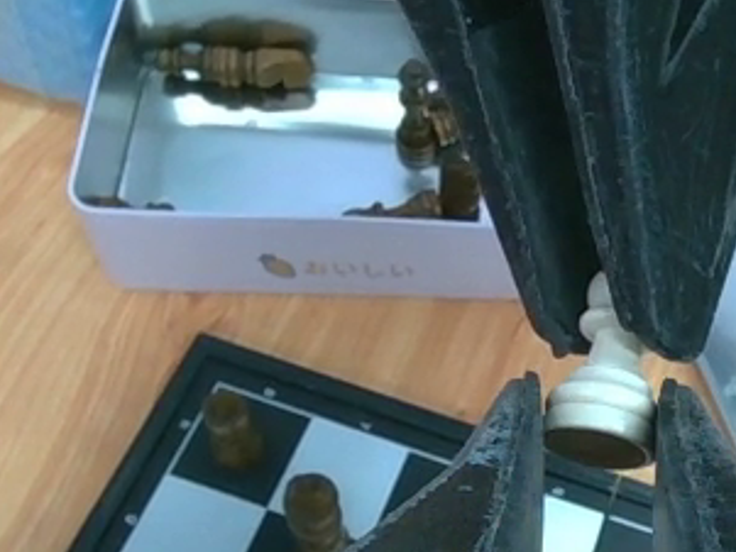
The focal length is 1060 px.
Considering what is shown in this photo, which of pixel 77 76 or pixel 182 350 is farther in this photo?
pixel 77 76

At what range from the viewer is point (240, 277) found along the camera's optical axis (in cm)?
42.3

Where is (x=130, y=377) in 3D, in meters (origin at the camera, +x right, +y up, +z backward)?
(-0.083, -0.037, -0.415)

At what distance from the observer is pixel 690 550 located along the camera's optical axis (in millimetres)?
86

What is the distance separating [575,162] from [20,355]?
1.038 ft

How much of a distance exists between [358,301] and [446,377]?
0.048 metres

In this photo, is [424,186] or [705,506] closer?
[705,506]

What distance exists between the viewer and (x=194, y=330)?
424 mm

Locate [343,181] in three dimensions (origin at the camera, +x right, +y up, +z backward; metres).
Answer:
(-0.008, 0.039, -0.459)

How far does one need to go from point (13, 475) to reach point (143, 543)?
0.064 metres

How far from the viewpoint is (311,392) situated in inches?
15.14

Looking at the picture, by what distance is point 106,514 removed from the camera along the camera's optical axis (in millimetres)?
364

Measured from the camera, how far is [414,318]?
0.422 meters

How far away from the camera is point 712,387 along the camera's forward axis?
395mm

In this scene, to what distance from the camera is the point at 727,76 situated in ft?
0.455

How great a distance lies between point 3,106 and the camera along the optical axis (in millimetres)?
485

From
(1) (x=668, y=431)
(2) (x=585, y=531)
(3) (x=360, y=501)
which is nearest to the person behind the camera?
(2) (x=585, y=531)

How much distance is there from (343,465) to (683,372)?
0.448ft

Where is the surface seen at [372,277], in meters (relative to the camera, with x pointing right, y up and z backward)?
(0.004, -0.001, -0.418)

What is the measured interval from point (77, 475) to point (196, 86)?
7.01 inches

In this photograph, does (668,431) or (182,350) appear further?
(182,350)

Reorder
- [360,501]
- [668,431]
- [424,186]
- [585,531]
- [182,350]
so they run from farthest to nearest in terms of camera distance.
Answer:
[424,186] > [182,350] > [360,501] > [668,431] > [585,531]

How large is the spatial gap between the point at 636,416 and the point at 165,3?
37.7 cm
